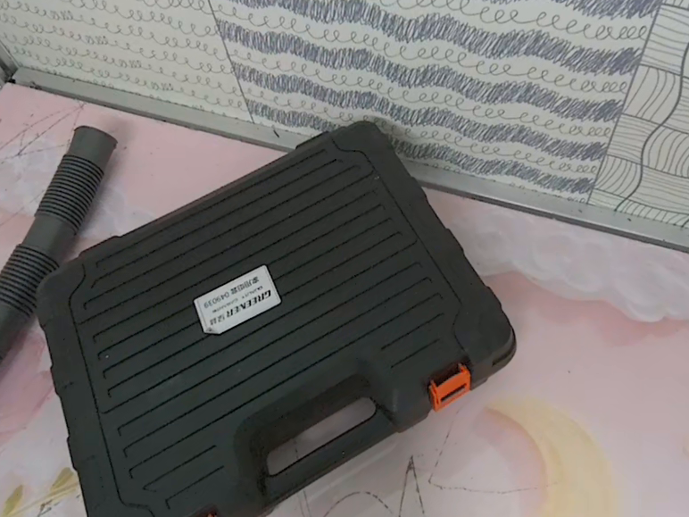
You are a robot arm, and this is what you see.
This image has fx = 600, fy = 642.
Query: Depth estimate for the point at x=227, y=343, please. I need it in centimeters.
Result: 52.3
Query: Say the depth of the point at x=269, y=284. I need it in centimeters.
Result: 54.4
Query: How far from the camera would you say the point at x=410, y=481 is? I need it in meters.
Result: 0.524
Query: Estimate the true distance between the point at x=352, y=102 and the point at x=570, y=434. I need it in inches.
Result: 15.0
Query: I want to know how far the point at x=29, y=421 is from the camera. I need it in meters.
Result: 0.599
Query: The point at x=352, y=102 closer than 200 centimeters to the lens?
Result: yes
